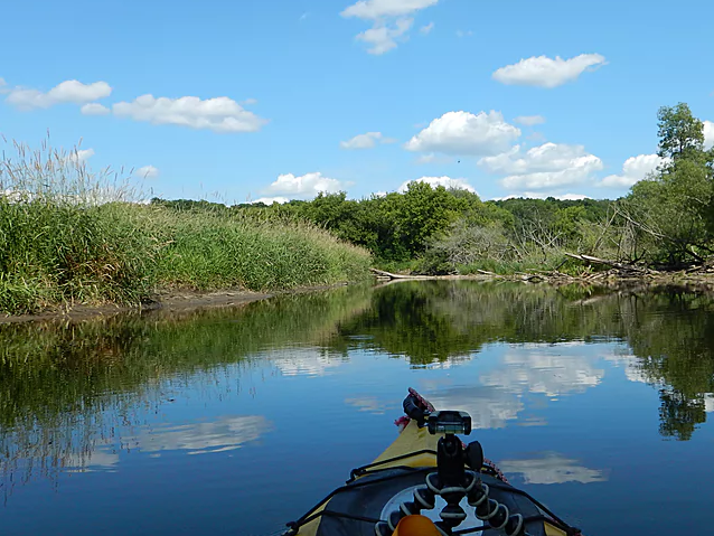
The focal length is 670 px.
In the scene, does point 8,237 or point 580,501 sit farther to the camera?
point 8,237

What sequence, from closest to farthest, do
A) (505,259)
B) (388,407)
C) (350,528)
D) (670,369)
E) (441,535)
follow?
1. (441,535)
2. (350,528)
3. (388,407)
4. (670,369)
5. (505,259)

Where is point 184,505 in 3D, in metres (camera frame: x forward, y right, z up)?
(3.95, -1.00, -1.38)

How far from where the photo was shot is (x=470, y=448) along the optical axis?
6.18 feet

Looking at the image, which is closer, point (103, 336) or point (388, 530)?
point (388, 530)

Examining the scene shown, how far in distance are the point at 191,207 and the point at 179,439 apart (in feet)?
62.3

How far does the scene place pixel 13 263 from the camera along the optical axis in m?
12.9

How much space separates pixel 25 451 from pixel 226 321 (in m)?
8.86

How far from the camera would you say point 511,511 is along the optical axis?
237 cm

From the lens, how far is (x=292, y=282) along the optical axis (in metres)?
24.5

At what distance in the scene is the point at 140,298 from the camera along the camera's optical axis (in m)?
15.7

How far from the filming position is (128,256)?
1460cm

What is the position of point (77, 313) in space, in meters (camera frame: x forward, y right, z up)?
(13.90, -5.60, -0.93)

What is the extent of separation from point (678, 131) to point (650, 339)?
39.7 m

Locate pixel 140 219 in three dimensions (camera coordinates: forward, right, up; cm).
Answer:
(1536, -481, 107)

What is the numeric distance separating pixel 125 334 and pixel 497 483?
1007 centimetres

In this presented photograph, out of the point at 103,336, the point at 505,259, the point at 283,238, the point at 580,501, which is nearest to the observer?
the point at 580,501

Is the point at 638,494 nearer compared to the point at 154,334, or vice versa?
the point at 638,494

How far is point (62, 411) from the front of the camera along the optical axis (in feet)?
20.4

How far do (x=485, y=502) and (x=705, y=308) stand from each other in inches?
607

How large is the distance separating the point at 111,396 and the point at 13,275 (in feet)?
23.8

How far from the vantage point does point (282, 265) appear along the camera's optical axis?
2332 cm

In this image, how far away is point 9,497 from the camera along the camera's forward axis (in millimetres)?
4206
